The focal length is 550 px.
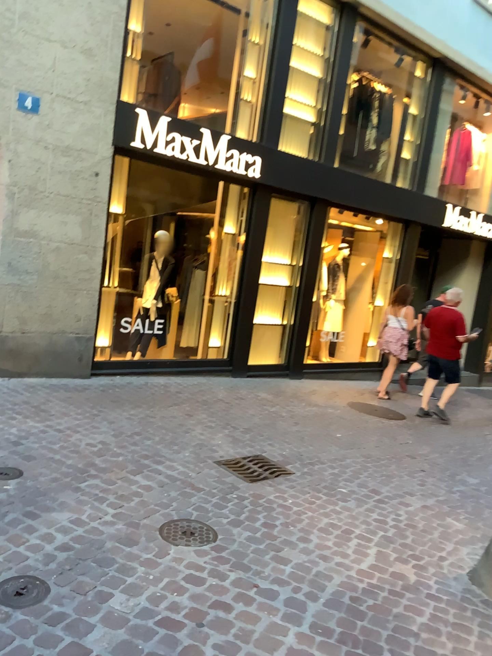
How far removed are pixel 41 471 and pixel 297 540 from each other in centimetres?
152

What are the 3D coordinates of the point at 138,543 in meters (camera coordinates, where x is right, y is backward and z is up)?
(-0.50, -2.56, -1.04)

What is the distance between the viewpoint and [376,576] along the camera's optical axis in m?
2.57

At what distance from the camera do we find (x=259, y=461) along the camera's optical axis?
4.08 metres

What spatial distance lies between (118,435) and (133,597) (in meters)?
2.00

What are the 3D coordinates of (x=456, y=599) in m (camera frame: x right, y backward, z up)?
(0.96, -2.47, -1.26)

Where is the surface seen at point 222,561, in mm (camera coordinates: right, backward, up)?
(-102, -2518, -1111)

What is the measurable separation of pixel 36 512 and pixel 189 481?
1.02m

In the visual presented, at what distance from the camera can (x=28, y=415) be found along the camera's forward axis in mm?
4105

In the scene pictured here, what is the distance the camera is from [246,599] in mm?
2213

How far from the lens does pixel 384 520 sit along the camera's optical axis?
10.9ft

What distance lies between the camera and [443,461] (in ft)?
15.5

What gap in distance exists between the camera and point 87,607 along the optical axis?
6.65ft

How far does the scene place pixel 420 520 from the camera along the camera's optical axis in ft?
11.1

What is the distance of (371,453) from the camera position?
4.63m
